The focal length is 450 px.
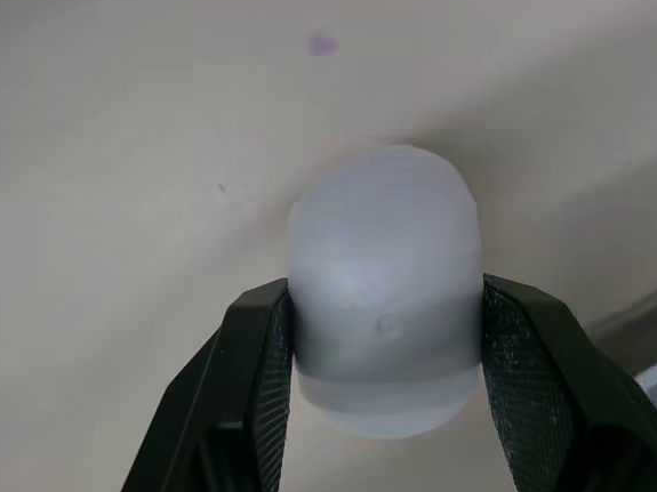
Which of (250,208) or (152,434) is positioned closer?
(152,434)

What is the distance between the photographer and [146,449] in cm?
6.1

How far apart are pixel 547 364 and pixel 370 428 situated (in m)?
0.04

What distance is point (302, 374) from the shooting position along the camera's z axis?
92 mm

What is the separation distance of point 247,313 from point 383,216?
0.03 m

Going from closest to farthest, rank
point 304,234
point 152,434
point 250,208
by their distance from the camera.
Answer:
point 152,434, point 304,234, point 250,208

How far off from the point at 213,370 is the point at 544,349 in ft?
0.16

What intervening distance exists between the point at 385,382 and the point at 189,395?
0.120ft

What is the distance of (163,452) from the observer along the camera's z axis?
60 millimetres

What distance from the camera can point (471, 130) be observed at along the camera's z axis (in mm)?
114

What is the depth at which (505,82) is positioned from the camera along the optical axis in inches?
4.40

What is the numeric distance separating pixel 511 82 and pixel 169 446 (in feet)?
0.36

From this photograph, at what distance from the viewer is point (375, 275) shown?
81mm

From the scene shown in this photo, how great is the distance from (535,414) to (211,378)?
0.05 metres

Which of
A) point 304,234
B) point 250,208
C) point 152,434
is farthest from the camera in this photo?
point 250,208

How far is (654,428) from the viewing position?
0.06 m

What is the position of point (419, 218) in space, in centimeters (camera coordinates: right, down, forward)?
(1.7, -0.5, 8.3)

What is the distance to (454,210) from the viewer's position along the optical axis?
87 millimetres

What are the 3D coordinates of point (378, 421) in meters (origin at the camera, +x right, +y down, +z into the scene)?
(0.010, 0.034, 0.086)

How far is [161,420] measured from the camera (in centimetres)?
6.3

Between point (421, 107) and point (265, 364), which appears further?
point (421, 107)

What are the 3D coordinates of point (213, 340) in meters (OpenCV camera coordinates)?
(-0.019, 0.015, 0.073)

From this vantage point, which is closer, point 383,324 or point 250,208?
point 383,324
